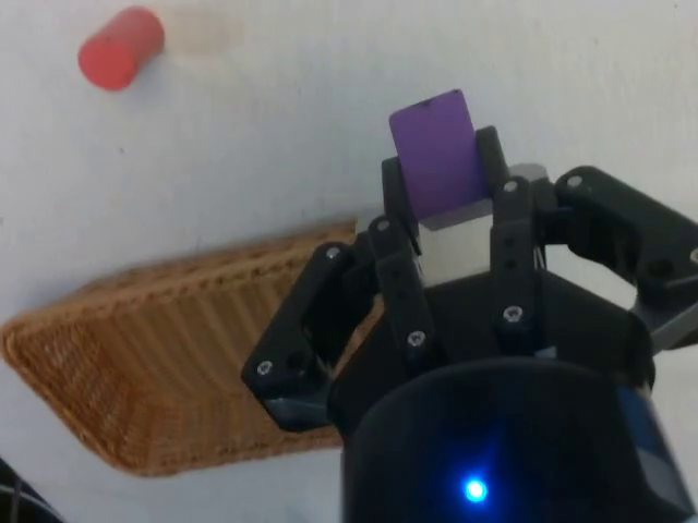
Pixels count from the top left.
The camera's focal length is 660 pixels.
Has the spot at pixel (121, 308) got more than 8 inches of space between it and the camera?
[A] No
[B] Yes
[B] Yes
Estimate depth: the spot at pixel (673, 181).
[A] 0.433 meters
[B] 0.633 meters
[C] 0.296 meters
[A] 0.433 meters
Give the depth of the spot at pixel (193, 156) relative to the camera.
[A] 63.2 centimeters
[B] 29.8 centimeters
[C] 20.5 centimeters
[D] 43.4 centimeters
[D] 43.4 centimeters
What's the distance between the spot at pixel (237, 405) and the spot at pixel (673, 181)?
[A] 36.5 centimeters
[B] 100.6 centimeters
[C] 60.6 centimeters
[A] 36.5 centimeters
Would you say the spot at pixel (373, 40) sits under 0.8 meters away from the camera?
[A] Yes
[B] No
[A] Yes
